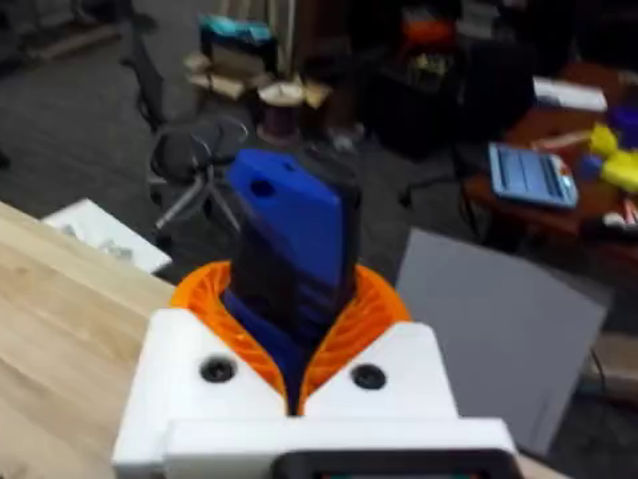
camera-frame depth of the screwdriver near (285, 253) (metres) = 0.14
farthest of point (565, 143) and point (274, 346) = point (565, 143)
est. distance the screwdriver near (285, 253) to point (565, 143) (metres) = 1.60
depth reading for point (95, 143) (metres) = 2.86
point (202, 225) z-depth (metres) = 2.32
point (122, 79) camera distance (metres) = 3.56
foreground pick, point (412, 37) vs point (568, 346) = point (568, 346)
